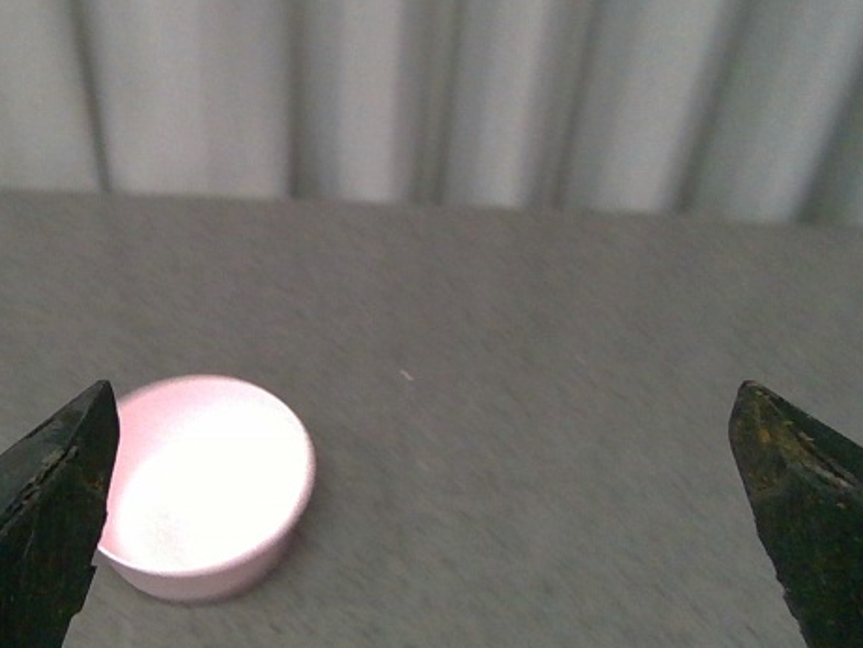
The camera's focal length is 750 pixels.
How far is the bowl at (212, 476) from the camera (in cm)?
40.2
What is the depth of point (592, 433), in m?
0.47
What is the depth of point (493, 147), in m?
0.70
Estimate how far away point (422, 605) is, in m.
0.37
